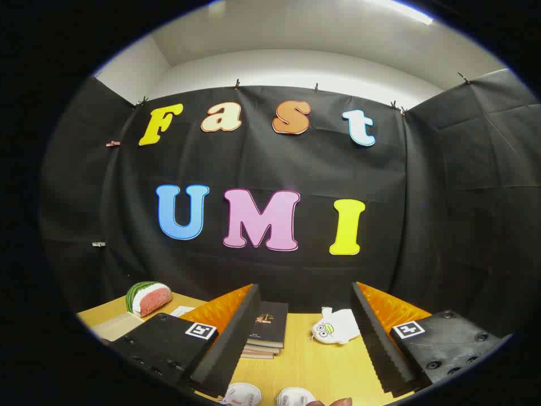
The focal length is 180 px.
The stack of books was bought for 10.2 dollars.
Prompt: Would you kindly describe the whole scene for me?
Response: A gripper with two orange and black fingers reaches over a light wooden table holding a stack of books, a white item with a cartoon-like face and a watermelon-patterned object. Behind the table hangs a black cloth backdrop decorated with large colourful letters.

Prompt: How far apart, point to point, are the dark cover at [269, 330] and point [448, 236]?
Response: About 86.9 centimetres

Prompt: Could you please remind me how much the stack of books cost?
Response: 10.2 dollars

Prompt: Please estimate how far the point at [335, 326] lies from point [200, 169].
Response: About 94.9 centimetres

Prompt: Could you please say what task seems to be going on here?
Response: The open gripper seems to be getting ready to pick up or move something on the table.

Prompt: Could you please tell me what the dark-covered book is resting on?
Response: The dark-covered book is resting on top of other books on the table.

